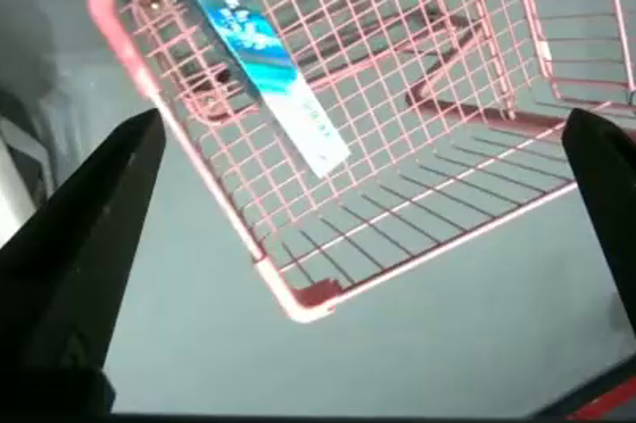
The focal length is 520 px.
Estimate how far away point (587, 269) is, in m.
1.611
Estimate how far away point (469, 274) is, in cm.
147.0
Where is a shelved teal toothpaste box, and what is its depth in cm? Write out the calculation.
Position in the image: (232, 11)
Opposite edges: (245, 77), (287, 51)
Size in pixels = √((287 - 245)² + (77 - 51)²) = 49 px
Actual size ≈ 4.3 cm
Depth = focal length × actual size / size in pixels = 520 × 4.3 / 49 = 45.6 cm
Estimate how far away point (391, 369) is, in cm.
154.8
